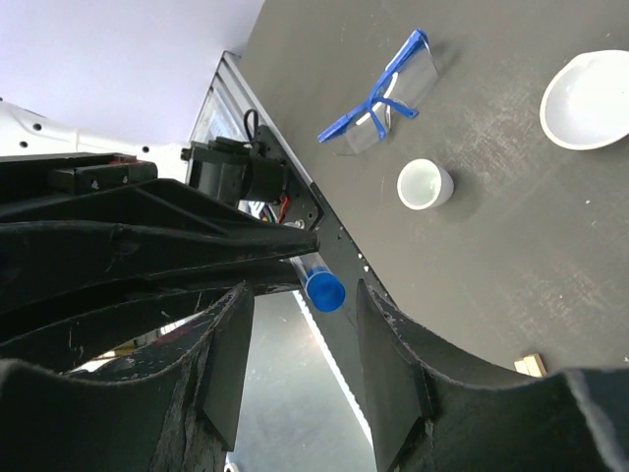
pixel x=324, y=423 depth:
0.485 metres
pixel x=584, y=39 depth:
0.281 metres
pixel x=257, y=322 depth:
0.600 metres
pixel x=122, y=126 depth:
0.722 metres
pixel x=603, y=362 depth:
0.270 metres
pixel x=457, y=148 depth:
0.356 metres
